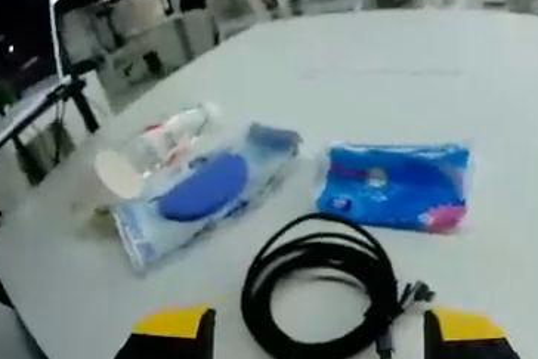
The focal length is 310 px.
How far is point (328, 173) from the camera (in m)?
0.287
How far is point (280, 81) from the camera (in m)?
0.557
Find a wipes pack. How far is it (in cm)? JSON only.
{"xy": [201, 191], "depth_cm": 31.4}
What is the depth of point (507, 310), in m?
0.161
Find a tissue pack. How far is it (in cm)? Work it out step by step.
Location: (396, 185)
Edges: (319, 188), (466, 188)
Span in the image = 466 − 319 = 147 px
Real span ≈ 12.9 cm
Depth = focal length × real span ÷ span in the image = 310 × 12.9 ÷ 147 = 27.2 cm
